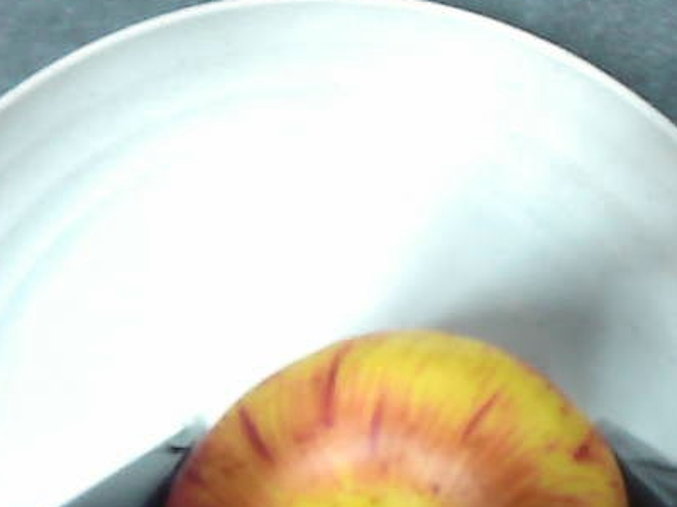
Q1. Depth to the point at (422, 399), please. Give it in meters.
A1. The camera is 0.092 meters from the point at (422, 399).

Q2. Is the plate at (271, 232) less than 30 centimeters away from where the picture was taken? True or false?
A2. true

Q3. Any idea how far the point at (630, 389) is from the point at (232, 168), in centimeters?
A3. Close to 9.6 centimeters.

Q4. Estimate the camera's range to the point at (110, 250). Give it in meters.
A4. 0.169 meters or so.

